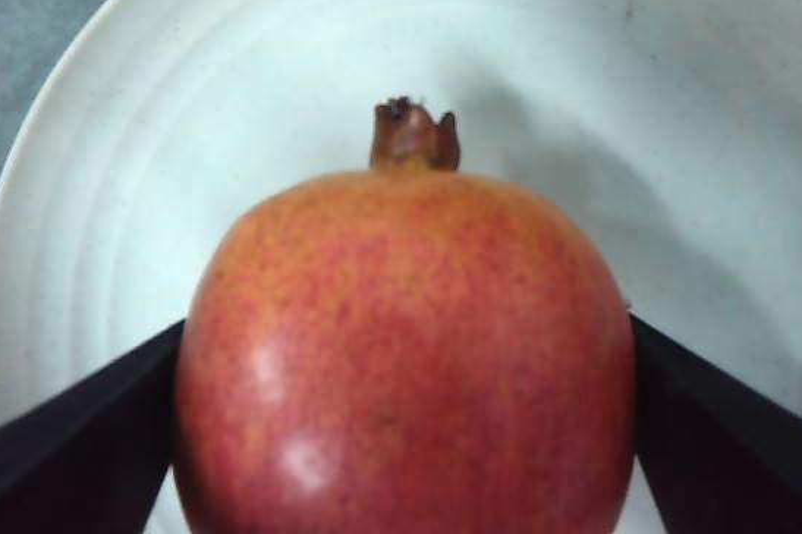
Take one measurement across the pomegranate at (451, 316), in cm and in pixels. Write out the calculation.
Real span: about 6.6 cm
Edge pixels: (189, 316), (626, 316)
Span in pixels = 626 - 189 = 437 px
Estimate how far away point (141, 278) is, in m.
0.17
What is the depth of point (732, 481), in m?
0.09
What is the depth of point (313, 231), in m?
0.09
